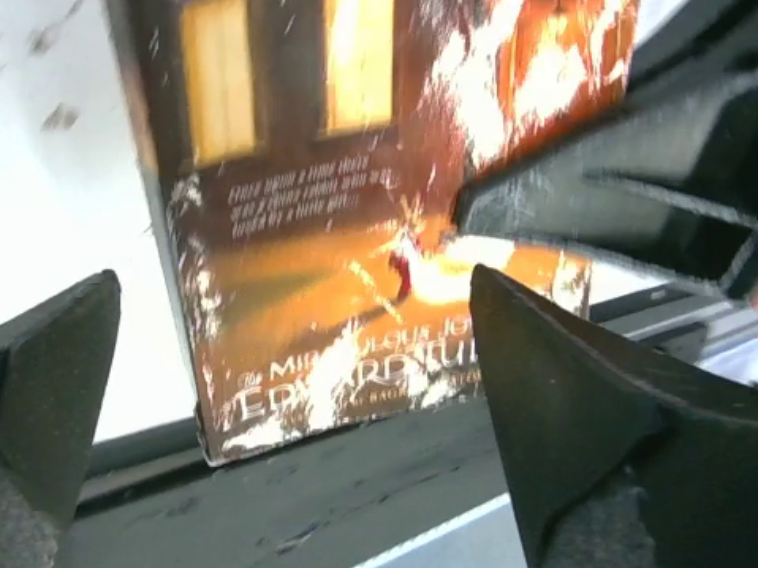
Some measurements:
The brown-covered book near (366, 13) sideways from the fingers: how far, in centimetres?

Approximately 1.6 cm to the right.

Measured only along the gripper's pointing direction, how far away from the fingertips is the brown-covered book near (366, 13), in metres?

Something like 0.040 m.

